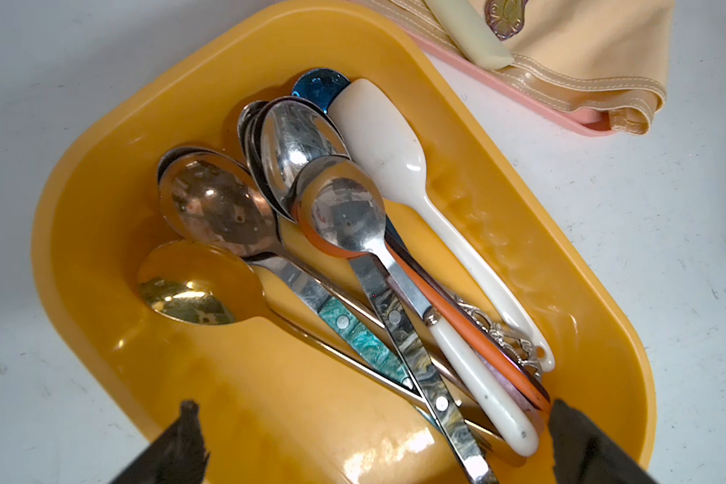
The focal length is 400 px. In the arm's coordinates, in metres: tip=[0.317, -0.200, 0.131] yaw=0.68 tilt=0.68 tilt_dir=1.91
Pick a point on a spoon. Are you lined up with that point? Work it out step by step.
Spoon: at (382, 140)
Where the gripper would land if it went straight down: (320, 349)
Error right in the picture ≈ 0.027 m
Error up in the picture ≈ 0.097 m
Picture right, in the arm's axes = (cos(yaw), sin(yaw)) = (cos(0.68), sin(0.68)) = (0.778, 0.629)
Picture up, in the arm's axes = (-sin(yaw), cos(yaw)) = (-0.629, 0.778)
Move = error right * picture right + error up * picture up = 0.027 * (0.778, 0.629) + 0.097 * (-0.629, 0.778) = (-0.040, 0.092) m
Goal = tip + move = (0.317, -0.200) + (-0.040, 0.092) = (0.277, -0.108) m
Distance to move = sqrt((-0.040)^2 + 0.092^2) = 0.100 m
Lined up (within 0.02 m)? 0.100 >= 0.02, so no
